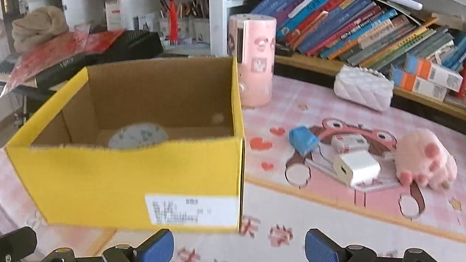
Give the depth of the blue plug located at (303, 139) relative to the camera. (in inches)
15.1 inches.
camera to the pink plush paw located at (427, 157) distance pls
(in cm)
29.7 centimetres.
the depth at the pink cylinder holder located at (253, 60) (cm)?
43.2 centimetres.
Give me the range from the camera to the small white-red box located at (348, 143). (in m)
0.387 metres.
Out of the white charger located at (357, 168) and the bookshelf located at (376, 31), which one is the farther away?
The bookshelf.
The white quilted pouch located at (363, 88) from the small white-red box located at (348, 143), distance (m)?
0.175 metres.
